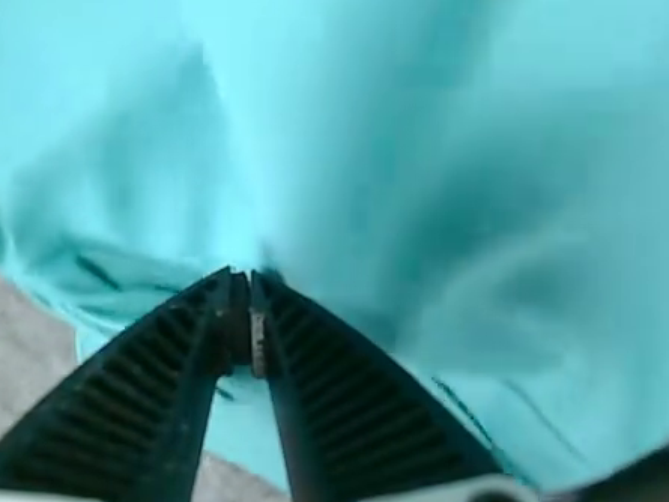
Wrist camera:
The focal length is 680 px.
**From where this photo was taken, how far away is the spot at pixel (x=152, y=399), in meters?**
approximately 0.097 meters

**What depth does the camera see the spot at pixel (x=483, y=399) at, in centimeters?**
approximately 14.9 centimeters

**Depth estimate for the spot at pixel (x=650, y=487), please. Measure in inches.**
approximately 6.7 inches

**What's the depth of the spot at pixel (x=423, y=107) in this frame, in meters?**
approximately 0.110 meters

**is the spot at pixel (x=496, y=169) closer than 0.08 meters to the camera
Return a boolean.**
false

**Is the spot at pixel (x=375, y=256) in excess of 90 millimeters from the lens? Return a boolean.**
true

